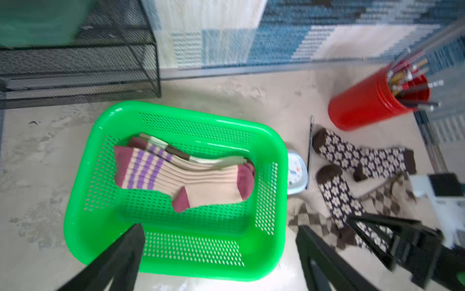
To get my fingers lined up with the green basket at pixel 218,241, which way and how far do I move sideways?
14 millimeters to the left

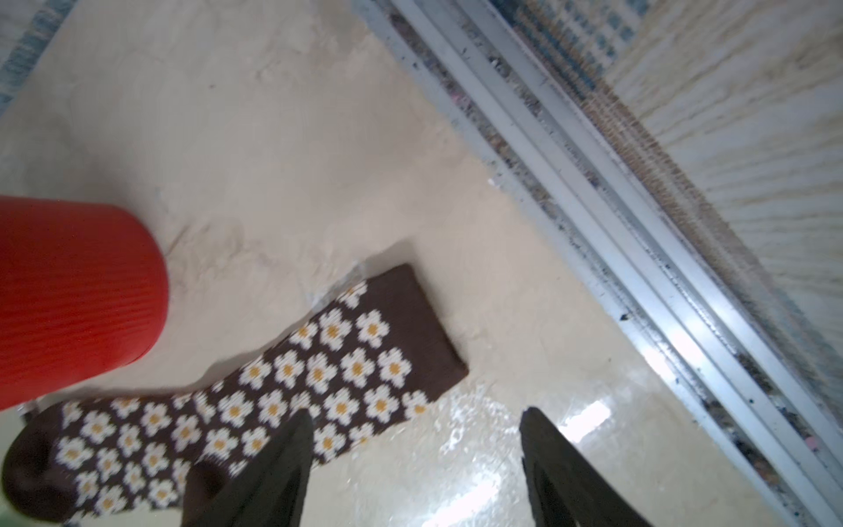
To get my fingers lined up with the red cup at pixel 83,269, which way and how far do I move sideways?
178 millimeters to the left

